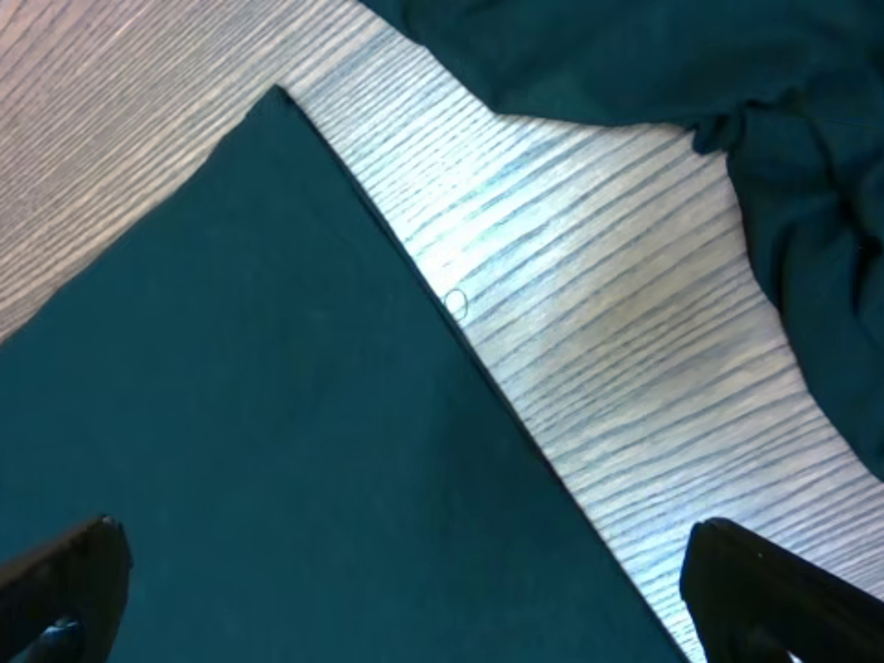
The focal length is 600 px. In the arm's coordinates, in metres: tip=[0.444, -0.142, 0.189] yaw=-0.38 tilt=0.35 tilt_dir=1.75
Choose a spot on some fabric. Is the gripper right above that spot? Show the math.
Fabric: pixel (838, 89)
Where the gripper would land: (484, 350)
Error right in the image ≈ 0.129 m
Error up in the image ≈ 0.108 m
Image right, in the arm's axes = (cos(yaw), sin(yaw)) = (cos(-0.38), sin(-0.38)) = (0.929, -0.371)
Image up, in the arm's axes = (-sin(yaw), cos(yaw)) = (0.371, 0.929)
Move = error right × image right + error up × image up = 0.129 × (0.929, -0.371) + 0.108 × (0.371, 0.929) = (0.160, 0.052) m
New position = tip + move = (0.444, -0.142) + (0.160, 0.052) = (0.604, -0.090) m
Length of the move = √(0.160² + 0.052²) = 0.168 m
Lined up (within 0.02 m)? 0.168 ≥ 0.02, so no
